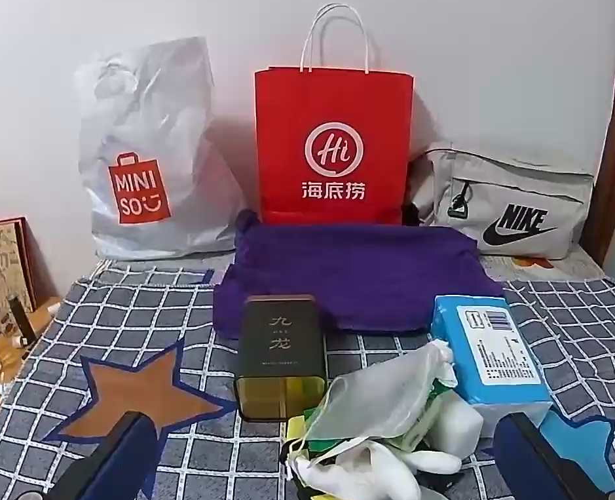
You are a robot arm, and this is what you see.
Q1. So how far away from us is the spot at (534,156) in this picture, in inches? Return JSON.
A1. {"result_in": 25.1}

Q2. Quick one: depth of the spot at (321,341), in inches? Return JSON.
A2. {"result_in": 14.3}

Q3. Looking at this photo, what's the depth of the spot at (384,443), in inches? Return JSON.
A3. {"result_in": 10.9}

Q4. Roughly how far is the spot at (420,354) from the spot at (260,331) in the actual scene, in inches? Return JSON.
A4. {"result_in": 6.1}

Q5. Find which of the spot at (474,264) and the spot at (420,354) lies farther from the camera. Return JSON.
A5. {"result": "spot at (474,264)"}

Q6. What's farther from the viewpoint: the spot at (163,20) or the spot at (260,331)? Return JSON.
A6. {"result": "spot at (163,20)"}

